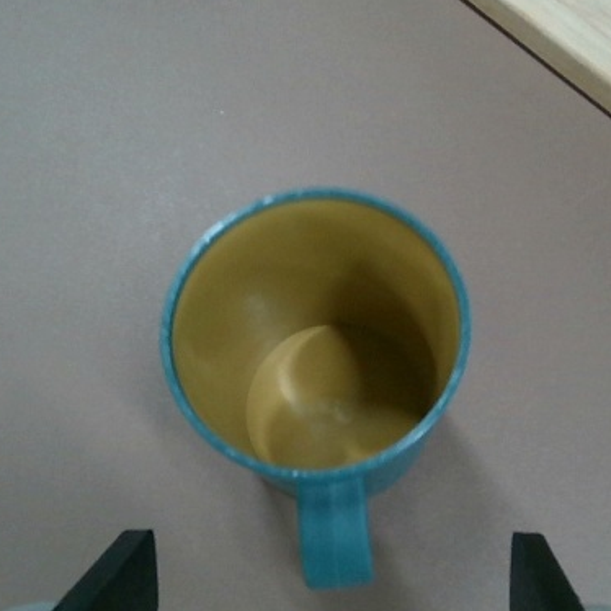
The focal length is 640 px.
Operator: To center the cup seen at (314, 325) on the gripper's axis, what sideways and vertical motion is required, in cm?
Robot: Left by 1.4 centimeters, then up by 5.6 centimeters.
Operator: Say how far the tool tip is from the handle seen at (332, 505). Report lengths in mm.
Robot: 19 millimeters.
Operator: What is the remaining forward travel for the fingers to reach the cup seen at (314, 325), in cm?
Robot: 10.6 centimeters.
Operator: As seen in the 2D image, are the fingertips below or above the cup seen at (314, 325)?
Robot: Below.
